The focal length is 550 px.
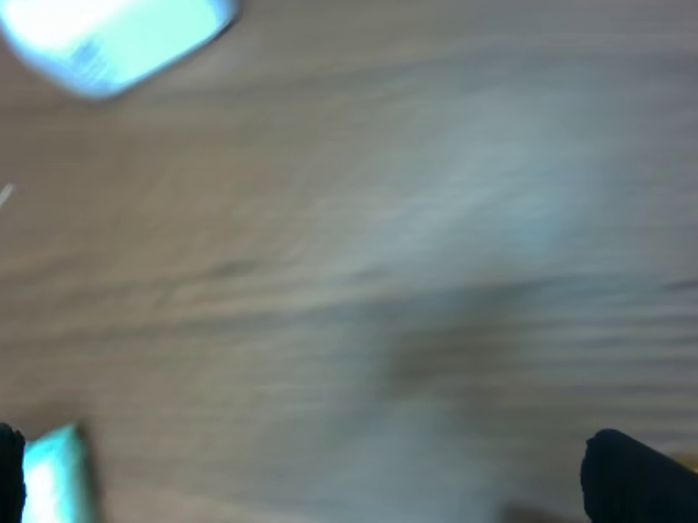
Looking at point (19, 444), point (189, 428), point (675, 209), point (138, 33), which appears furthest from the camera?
point (189, 428)

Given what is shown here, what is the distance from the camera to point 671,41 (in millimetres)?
234

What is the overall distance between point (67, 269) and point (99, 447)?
0.324 feet

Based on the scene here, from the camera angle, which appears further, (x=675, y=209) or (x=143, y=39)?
(x=143, y=39)

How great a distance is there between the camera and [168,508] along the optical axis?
0.914ft

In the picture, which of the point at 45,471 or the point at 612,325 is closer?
the point at 612,325

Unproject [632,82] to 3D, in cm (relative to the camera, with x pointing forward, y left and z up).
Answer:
(23.6, -11.9, 7.6)

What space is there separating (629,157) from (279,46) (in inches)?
6.68

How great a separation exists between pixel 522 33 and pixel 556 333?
0.13 metres

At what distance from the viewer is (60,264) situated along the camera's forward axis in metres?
0.30

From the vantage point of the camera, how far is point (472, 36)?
0.25m

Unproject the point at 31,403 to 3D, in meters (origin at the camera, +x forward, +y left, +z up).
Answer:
(0.300, 0.179, -0.080)

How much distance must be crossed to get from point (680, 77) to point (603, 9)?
43 mm

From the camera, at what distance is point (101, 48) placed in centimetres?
25.3

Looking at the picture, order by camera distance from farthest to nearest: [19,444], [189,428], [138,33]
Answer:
[189,428] → [138,33] → [19,444]

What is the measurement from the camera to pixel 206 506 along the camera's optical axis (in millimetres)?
274

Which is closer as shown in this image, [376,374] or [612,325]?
[612,325]

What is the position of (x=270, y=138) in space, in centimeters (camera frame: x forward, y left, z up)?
(27.2, 3.9, 6.1)

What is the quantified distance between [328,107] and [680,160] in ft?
0.50

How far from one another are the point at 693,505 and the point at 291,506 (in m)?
0.22

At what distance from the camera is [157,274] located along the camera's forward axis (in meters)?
0.28

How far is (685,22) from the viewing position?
0.764 feet

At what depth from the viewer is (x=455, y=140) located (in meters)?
0.25
